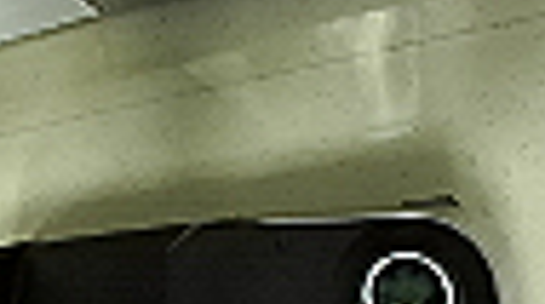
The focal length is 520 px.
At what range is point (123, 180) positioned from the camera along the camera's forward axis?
74.4 cm

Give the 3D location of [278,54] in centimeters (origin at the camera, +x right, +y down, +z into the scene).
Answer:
(0.8, -13.1, 70.2)

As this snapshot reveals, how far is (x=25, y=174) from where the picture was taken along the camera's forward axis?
2.620 feet

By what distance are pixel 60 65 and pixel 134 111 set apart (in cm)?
15.9

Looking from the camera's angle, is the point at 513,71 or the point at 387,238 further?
the point at 513,71

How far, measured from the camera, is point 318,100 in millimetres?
673

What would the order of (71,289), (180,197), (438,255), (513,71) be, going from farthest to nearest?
(180,197) → (513,71) → (71,289) → (438,255)

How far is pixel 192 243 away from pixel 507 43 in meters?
0.453

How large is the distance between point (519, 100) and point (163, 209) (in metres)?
0.472

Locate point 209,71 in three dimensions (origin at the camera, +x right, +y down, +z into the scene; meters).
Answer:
(-0.087, -0.112, 0.730)

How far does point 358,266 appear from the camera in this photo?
1.092ft

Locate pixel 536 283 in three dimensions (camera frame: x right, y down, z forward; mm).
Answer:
(285, 143, 550)

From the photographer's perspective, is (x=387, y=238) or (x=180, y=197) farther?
(x=180, y=197)

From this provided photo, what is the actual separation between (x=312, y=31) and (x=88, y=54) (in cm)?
34.9

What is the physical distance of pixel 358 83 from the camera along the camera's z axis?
2.166 feet

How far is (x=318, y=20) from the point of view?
2.269 feet

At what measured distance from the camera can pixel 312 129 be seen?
0.669 metres

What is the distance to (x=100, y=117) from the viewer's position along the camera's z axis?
0.773 meters

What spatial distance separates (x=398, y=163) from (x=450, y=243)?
1.032 ft

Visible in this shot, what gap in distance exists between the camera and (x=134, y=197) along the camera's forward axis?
2.406ft

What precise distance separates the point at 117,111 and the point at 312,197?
321 millimetres

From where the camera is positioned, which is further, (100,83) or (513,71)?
(100,83)

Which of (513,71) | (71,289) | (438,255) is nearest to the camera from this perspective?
(438,255)
